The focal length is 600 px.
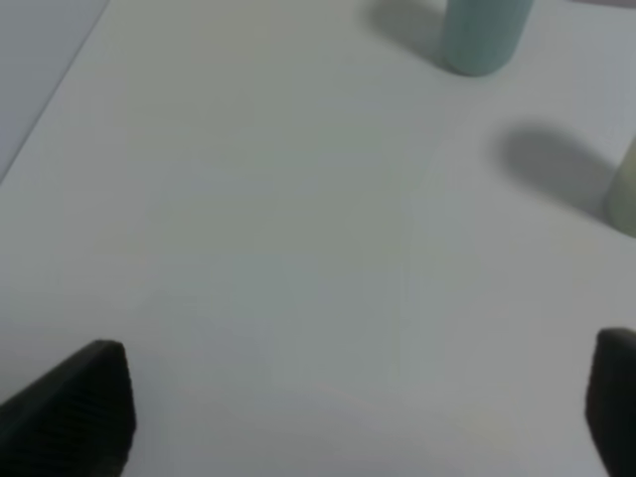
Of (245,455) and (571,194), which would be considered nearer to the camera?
(245,455)

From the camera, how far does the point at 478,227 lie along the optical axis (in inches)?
14.99

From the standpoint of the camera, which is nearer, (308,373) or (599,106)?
(308,373)

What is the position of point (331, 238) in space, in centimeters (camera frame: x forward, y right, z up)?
(37.3, 0.9, -0.2)

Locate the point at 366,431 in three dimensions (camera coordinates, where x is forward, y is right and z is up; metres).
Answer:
(0.297, 0.024, -0.096)

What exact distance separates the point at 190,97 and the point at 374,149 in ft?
0.48

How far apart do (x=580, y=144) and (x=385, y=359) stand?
223mm

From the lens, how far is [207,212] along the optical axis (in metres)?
0.39

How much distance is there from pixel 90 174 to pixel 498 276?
0.885ft

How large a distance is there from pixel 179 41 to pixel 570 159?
1.046ft

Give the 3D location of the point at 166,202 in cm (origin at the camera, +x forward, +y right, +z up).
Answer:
(39.1, -9.7, 2.1)

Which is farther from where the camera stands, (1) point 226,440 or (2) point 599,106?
(2) point 599,106

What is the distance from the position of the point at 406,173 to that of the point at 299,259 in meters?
0.10

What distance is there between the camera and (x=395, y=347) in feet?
1.07

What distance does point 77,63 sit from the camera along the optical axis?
0.48 metres

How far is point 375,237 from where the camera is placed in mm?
375

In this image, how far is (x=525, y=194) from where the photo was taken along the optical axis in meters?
0.40

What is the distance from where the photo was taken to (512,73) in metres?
0.48

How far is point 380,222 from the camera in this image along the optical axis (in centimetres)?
38.2

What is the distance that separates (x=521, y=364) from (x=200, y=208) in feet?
0.70

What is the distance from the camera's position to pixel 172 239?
37.1cm
